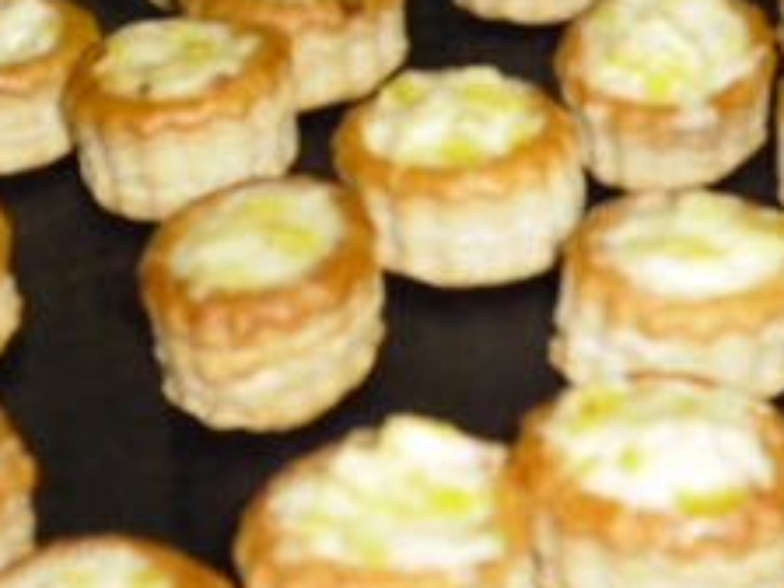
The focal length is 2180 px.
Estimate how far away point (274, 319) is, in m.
0.378
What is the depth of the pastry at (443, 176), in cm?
42.4
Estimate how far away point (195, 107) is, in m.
0.419
